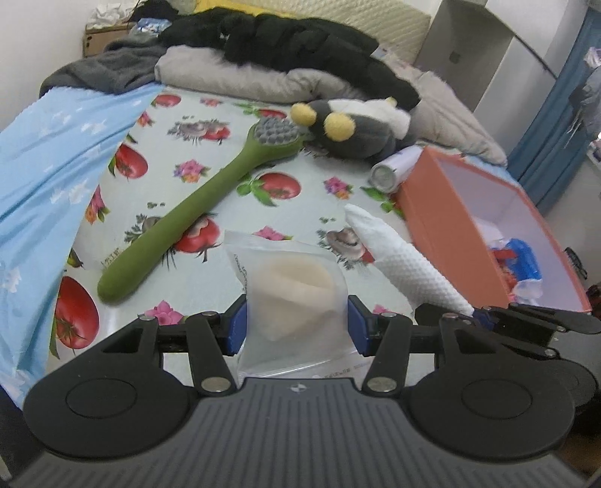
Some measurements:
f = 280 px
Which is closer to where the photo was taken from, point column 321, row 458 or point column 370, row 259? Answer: point column 321, row 458
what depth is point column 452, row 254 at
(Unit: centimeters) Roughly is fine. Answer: 35
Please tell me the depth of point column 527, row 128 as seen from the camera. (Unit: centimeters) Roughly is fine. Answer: 179
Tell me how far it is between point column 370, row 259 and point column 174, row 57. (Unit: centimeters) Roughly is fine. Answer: 74
